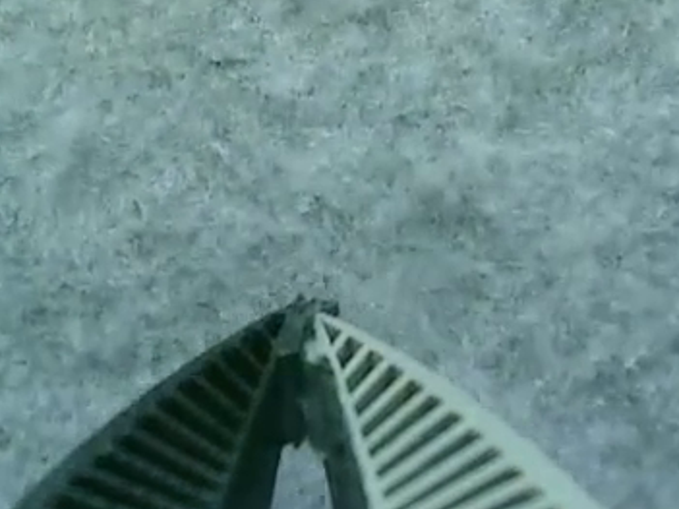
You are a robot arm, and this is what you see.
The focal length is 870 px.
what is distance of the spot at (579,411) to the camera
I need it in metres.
approximately 0.147m
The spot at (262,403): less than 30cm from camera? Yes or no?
yes
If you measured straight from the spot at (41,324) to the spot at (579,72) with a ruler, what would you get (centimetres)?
approximately 10.8cm
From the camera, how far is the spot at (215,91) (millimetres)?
approximately 164mm
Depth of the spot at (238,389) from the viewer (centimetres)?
approximately 11.4cm
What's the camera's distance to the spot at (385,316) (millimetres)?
approximately 153mm
